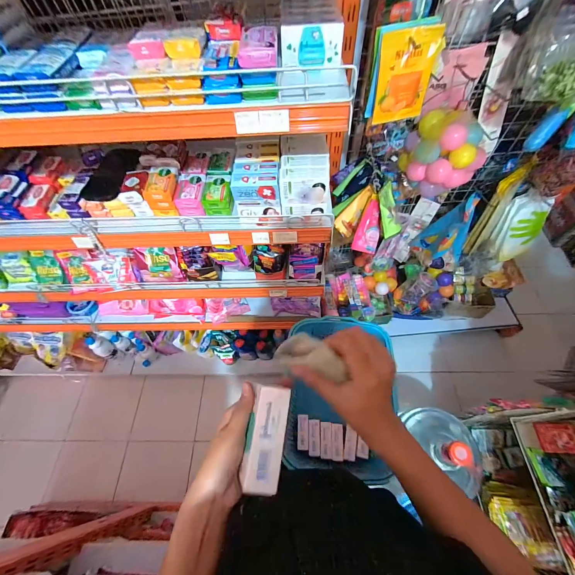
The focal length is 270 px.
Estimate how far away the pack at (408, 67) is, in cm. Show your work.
Edge pixels: (415, 26), (403, 119)
True size ≈ 16.5 cm
Size in the image = √((415 − 403)² + (119 − 26)²) = 94 px
Distance = focal length × true size ÷ size in the image = 270 × 16.5 ÷ 94 = 47.4 cm
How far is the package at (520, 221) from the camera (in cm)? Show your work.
Edge pixels: (533, 189), (501, 261)
True size ≈ 30.4 cm
Size in the image = √((533 − 501)² + (261 − 189)²) = 79 px
Distance = focal length × true size ÷ size in the image = 270 × 30.4 ÷ 79 = 103.9 cm
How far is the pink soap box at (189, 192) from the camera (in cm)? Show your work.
Edge pixels: (189, 173), (189, 216)
True size ≈ 9.8 cm
Size in the image = 216 − 173 = 43 px
Distance = focal length × true size ÷ size in the image = 270 × 9.8 ÷ 43 = 61.5 cm
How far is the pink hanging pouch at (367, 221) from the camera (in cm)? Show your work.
Edge pixels: (376, 195), (357, 251)
True size ≈ 15.6 cm
Size in the image = √((376 − 357)² + (251 − 195)²) = 59 px
Distance = focal length × true size ÷ size in the image = 270 × 15.6 ÷ 59 = 71.4 cm
